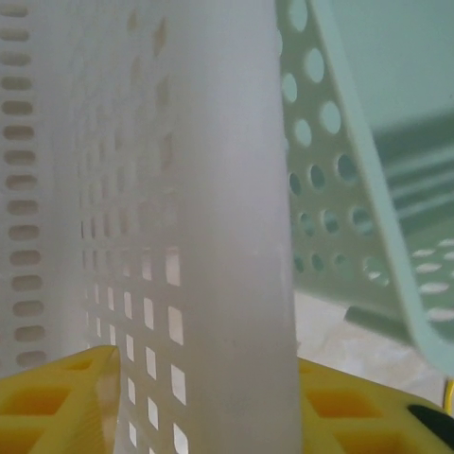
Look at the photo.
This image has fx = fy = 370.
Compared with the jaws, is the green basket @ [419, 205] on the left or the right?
right
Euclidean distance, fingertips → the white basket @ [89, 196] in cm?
7.7 cm
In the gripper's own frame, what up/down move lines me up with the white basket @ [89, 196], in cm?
up by 2.1 cm
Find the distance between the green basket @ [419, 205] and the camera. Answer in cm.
18.5 cm
